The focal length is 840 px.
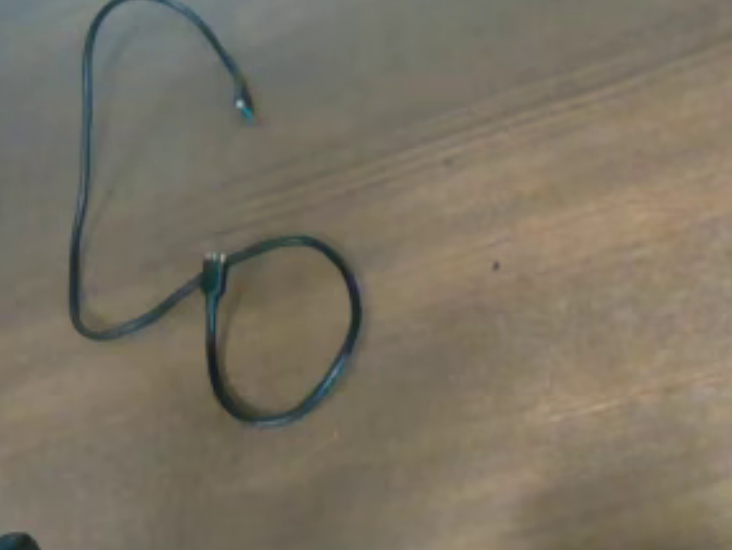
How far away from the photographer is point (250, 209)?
0.570m

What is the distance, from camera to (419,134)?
1.732 ft

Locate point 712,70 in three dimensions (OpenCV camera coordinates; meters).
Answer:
(0.194, -0.114, 0.447)

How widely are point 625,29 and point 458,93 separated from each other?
0.359ft

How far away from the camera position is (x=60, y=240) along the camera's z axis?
650mm

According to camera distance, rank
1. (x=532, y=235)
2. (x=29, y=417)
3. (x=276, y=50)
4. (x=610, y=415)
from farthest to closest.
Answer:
(x=276, y=50) > (x=29, y=417) > (x=532, y=235) > (x=610, y=415)

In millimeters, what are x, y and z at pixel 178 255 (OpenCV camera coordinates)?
(-125, -13, 584)

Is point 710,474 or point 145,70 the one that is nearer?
point 710,474

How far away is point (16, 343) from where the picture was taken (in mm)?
622

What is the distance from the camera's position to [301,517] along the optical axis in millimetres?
452

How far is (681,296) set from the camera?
1.317ft

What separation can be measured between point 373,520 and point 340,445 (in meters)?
0.047

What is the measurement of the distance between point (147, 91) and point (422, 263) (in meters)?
0.314

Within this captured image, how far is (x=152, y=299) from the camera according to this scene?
0.577 meters

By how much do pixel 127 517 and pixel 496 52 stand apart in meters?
0.363

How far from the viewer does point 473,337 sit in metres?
0.448

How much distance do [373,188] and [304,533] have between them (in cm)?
21.0

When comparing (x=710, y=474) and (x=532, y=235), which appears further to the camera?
(x=532, y=235)

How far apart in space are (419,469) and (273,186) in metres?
0.229

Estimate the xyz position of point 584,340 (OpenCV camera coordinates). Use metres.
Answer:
(0.112, 0.033, 0.417)

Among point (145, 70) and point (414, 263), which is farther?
point (145, 70)

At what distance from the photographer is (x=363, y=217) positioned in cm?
52.1

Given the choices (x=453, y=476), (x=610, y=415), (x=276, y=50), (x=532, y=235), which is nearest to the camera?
(x=610, y=415)
